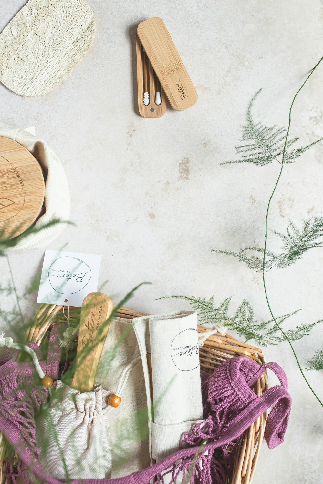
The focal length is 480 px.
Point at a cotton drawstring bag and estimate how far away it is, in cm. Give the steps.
Pixel: (78, 431)
Opposite edges: (61, 480), (135, 360)
Apparent span = sqrt((135 - 61)^2 + (480 - 360)^2) = 141 px
True span ≈ 12.5 cm
Distance = focal length * true span / apparent span = 480 * 12.5 / 141 = 42.6 cm
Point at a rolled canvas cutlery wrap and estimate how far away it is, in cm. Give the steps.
Pixel: (171, 378)
Opposite edges: (170, 314), (172, 452)
Apparent span = sqrt((172 - 170)^2 + (452 - 314)^2) = 138 px
True span ≈ 12.5 cm
Distance = focal length * true span / apparent span = 480 * 12.5 / 138 = 43.5 cm
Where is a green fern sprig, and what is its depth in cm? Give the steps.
Pixel: (243, 320)
Opposite edges: (159, 298), (306, 335)
Apparent span = sqrt((306 - 159)^2 + (335 - 298)^2) = 152 px
True span ≈ 16.4 cm
Distance = focal length * true span / apparent span = 480 * 16.4 / 152 = 51.8 cm
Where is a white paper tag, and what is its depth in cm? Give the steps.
Pixel: (68, 277)
Opposite edges: (38, 294), (100, 260)
Apparent span = sqrt((100 - 38)^2 + (294 - 260)^2) = 71 px
True span ≈ 7.7 cm
Distance = focal length * true span / apparent span = 480 * 7.7 / 71 = 52.1 cm
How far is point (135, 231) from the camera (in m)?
0.53
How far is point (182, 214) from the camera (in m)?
0.53
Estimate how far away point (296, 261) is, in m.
0.53
